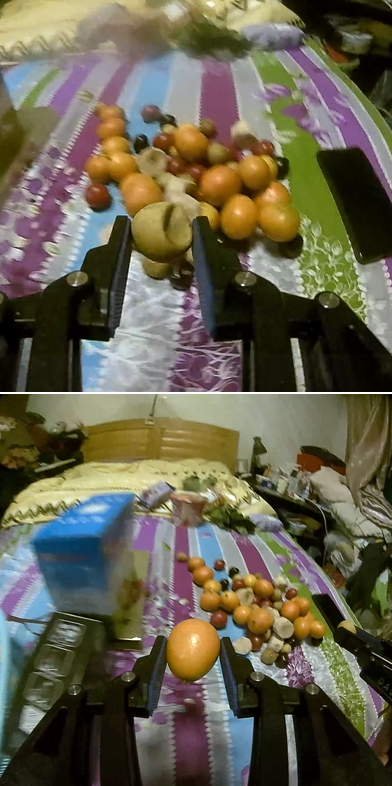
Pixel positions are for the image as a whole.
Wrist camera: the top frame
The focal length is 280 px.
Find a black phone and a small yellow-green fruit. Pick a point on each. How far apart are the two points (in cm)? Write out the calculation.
Black phone: at (362, 203), depth ≈ 25.2 cm
Small yellow-green fruit: at (161, 232), depth ≈ 10.9 cm
Difference in the image plane ≈ 23.2 cm
Depth difference = 25.2 − 10.9 = 14.3 cm
Distance = √(difference in the image plane² + depth difference²) = √(23.2² + 14.3²) = 27.3 cm
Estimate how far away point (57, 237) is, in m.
0.294
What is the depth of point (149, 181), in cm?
27.0
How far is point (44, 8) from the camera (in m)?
0.975
